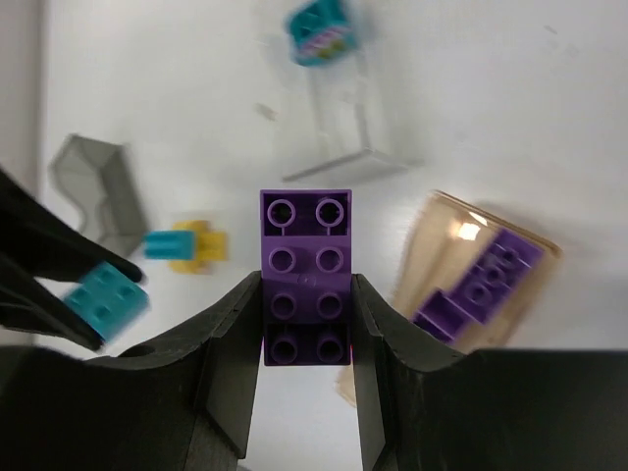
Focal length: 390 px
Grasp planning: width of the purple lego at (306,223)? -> 2.9 cm
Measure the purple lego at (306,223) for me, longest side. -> 6.0 cm
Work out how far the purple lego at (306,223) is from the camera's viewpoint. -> 12.8 cm
